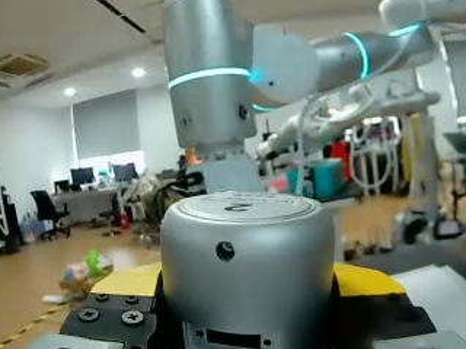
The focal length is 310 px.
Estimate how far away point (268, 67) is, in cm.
38.3
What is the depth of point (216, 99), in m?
0.329
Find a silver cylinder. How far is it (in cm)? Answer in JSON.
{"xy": [208, 42], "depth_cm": 32.9}
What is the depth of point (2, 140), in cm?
380.5
